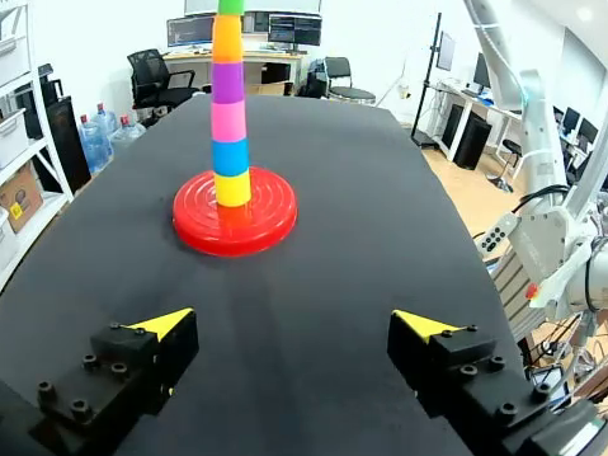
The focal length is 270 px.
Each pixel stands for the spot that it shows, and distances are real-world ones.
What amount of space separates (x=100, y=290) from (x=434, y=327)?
0.316m

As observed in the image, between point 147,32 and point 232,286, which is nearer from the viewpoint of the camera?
point 232,286

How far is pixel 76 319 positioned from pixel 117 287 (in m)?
0.065

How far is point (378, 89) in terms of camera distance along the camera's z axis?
304.2 cm

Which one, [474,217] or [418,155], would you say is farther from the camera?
[474,217]

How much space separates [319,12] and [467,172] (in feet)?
8.376

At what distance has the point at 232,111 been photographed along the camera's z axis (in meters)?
0.260

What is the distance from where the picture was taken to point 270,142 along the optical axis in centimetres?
53.7

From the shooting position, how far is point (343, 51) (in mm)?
2746

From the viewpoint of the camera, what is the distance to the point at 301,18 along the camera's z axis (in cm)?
236.4

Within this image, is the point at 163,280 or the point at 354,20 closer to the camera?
the point at 163,280

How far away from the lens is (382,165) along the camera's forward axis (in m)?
0.511

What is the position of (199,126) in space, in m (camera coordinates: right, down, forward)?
(-0.251, -0.245, 0.581)

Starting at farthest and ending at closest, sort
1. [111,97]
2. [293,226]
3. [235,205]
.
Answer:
[111,97] → [293,226] → [235,205]

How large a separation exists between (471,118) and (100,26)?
148.40 inches

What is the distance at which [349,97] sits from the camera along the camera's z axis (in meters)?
1.980

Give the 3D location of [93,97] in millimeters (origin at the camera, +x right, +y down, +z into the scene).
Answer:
(-1871, -1151, 1615)

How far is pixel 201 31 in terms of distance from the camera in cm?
232.8

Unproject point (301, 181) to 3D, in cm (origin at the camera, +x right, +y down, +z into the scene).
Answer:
(-0.4, -7.8, 44.0)

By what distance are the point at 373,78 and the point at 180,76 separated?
7.825 ft

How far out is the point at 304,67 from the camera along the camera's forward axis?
9.428ft

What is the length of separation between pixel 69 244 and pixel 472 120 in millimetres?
3115

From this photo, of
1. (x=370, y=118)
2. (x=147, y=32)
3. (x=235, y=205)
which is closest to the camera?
(x=235, y=205)
